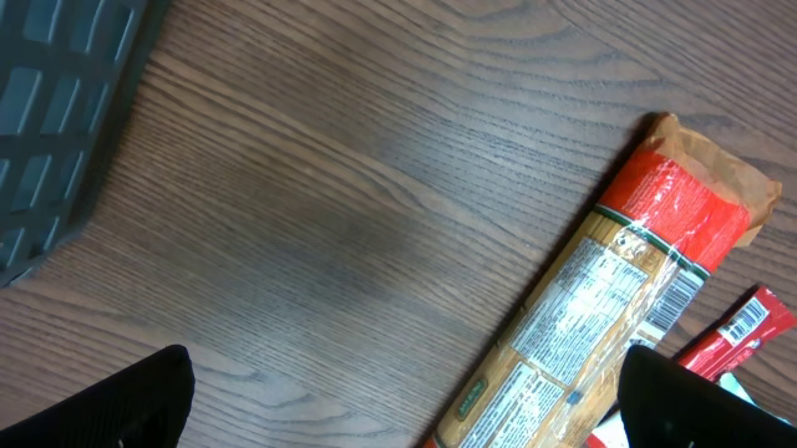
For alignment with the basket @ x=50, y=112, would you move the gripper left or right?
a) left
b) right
a
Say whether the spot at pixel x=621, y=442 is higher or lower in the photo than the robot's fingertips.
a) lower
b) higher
a
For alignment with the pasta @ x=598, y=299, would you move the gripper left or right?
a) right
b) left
a
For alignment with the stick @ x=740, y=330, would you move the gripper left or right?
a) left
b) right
b
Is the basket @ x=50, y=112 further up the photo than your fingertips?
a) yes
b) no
a
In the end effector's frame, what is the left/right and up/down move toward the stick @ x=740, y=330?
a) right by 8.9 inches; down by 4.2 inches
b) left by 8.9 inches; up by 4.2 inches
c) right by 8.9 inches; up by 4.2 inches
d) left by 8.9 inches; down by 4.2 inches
a
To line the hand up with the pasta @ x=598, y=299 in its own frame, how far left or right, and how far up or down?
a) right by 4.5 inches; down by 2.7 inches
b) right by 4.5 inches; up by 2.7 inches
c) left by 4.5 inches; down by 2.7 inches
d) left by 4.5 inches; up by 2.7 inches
a
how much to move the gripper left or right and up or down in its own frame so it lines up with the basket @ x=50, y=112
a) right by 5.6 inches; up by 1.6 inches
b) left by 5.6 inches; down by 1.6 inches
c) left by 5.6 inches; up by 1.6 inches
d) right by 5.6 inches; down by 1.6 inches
c
